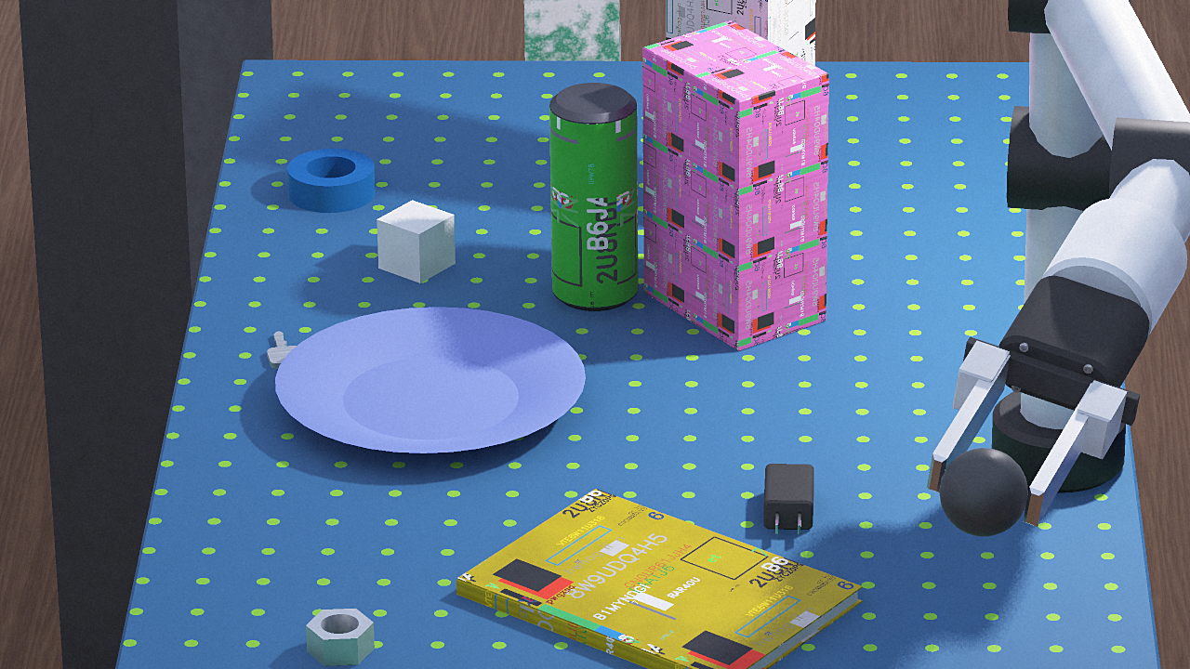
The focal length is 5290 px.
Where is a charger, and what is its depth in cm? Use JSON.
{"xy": [788, 496], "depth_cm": 300.6}
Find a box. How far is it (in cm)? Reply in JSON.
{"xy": [735, 184], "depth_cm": 315.4}
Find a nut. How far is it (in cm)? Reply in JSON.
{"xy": [340, 636], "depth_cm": 287.7}
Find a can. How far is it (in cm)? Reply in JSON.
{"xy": [594, 196], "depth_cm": 321.2}
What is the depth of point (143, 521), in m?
4.441
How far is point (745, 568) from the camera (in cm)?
295.3
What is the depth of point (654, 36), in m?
5.855
